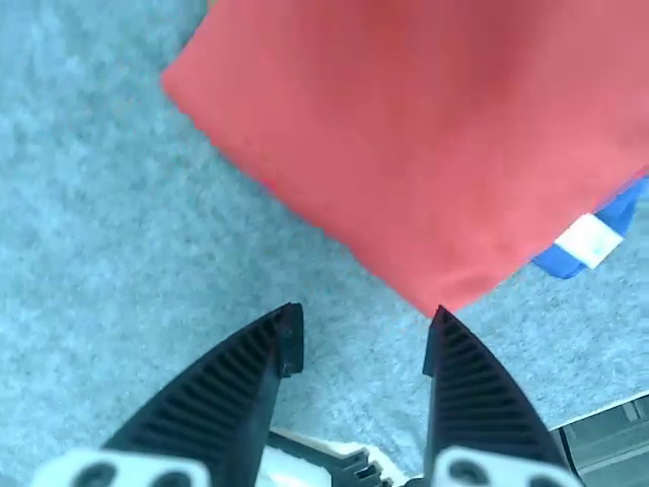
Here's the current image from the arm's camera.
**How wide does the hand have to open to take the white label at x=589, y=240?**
1.8 cm

